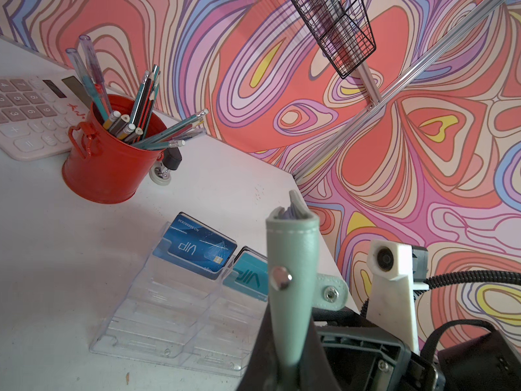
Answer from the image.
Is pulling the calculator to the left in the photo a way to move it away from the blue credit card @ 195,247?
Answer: yes
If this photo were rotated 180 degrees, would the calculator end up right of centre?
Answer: yes
